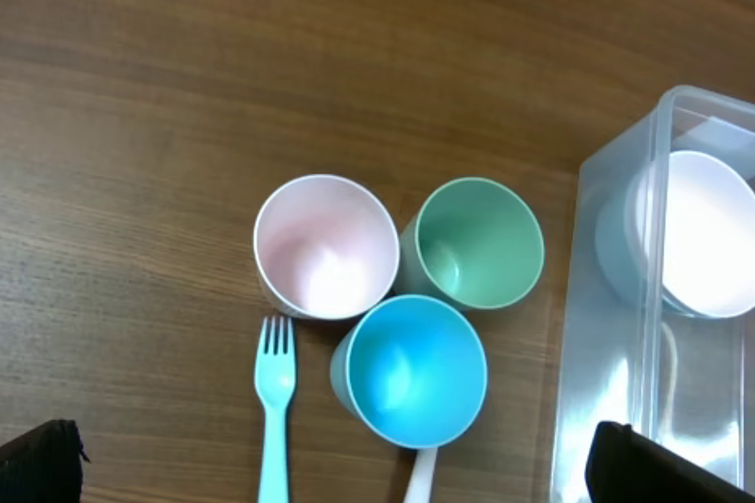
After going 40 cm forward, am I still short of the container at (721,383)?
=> no
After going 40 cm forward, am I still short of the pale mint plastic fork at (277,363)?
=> no
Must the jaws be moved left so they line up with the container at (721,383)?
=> no
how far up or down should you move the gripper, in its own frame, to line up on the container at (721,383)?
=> 0.193 m down
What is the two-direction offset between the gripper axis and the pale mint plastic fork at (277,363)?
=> 0.038 m to the left; 0.129 m down
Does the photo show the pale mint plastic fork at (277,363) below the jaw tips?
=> no
